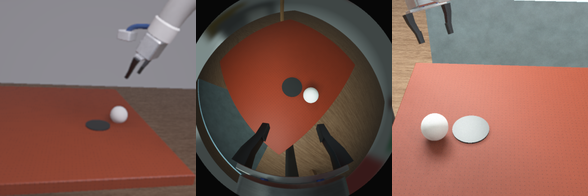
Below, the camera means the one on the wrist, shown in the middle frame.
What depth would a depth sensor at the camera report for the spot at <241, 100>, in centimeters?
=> 26.9 cm.
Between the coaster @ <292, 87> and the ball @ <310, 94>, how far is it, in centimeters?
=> 9.4 cm.
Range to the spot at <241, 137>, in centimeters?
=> 35.8 cm.
